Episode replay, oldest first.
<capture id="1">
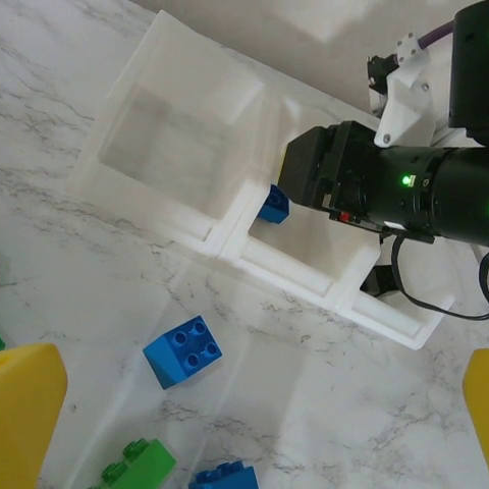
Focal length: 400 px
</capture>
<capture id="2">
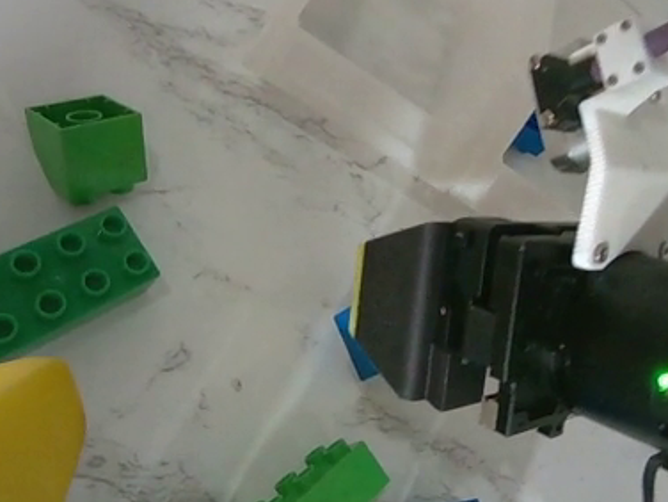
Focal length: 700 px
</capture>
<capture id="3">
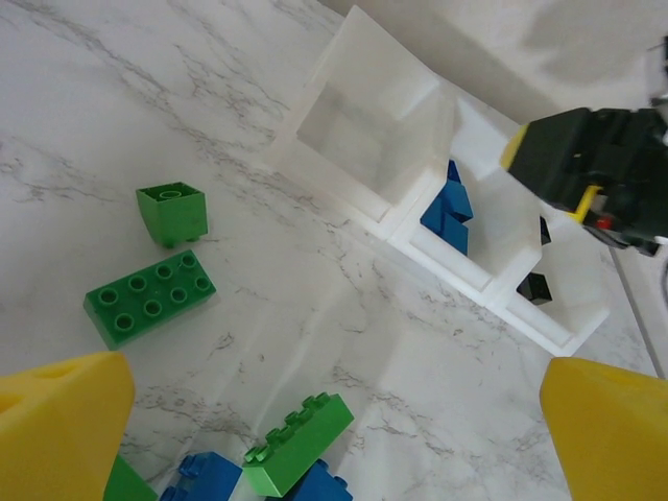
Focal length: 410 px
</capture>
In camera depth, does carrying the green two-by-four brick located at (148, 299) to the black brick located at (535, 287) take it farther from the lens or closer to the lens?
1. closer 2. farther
2
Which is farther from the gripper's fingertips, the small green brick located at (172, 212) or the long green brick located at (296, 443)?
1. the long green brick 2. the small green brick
2
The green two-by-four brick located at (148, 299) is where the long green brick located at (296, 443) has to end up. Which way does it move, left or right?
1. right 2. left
2
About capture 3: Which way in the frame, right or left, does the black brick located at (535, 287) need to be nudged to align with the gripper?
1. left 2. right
1
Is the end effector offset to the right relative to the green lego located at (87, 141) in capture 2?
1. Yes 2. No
1
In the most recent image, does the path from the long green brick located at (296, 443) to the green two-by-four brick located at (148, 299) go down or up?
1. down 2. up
2
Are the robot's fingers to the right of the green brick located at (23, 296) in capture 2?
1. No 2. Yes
2
